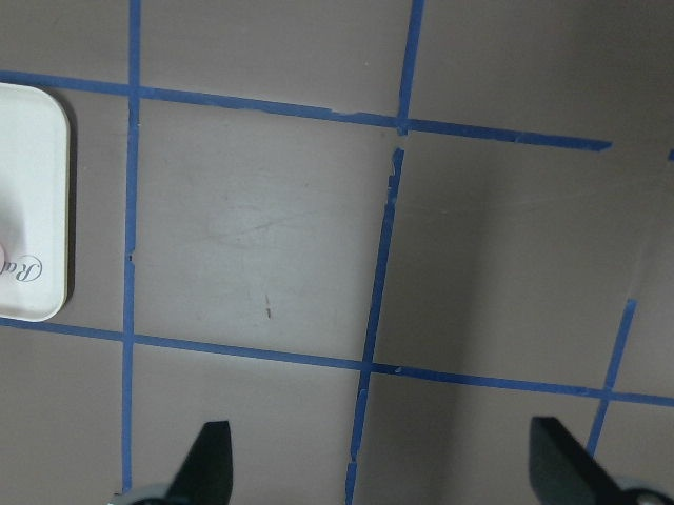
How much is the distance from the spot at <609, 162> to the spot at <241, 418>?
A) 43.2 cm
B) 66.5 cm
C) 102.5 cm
A
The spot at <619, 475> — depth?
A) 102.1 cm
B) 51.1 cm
B
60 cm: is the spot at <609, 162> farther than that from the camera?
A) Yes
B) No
B
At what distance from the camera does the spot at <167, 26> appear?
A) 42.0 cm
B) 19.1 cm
A
